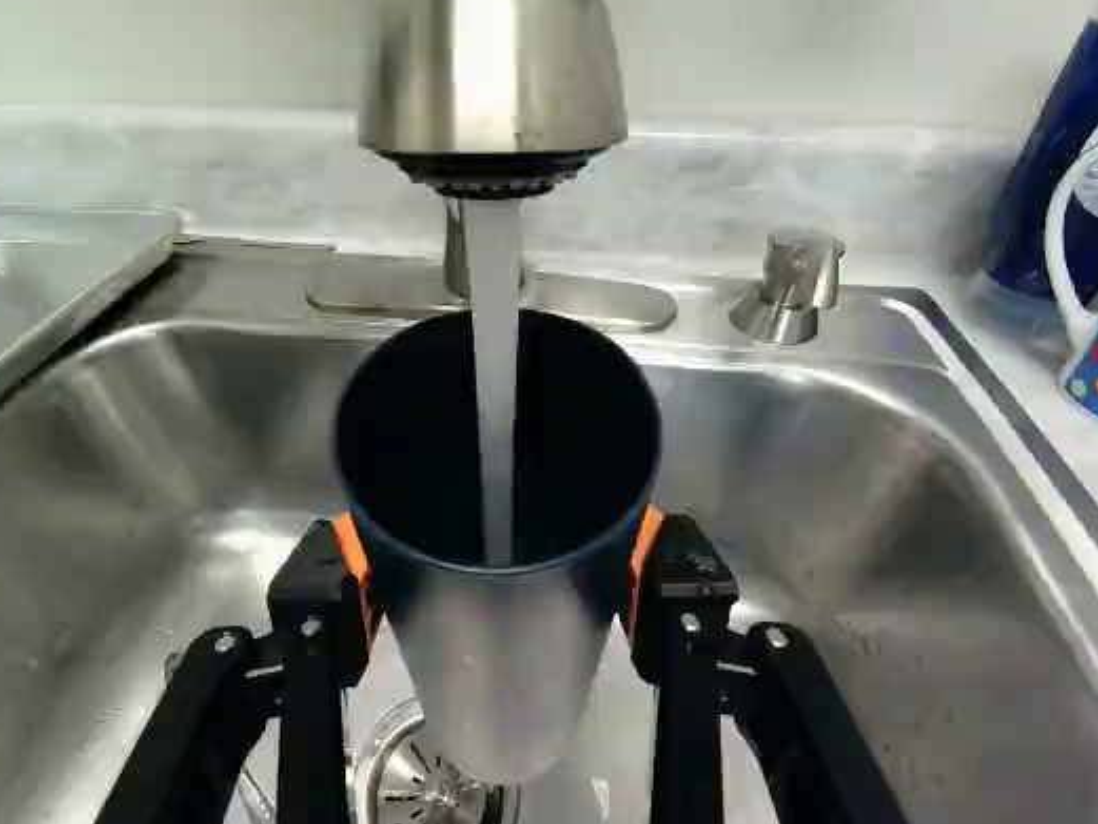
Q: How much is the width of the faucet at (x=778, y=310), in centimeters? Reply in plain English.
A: I'd put it at 4.5 cm.
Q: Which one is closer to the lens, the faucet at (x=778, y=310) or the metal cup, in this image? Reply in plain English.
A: That's the metal cup.
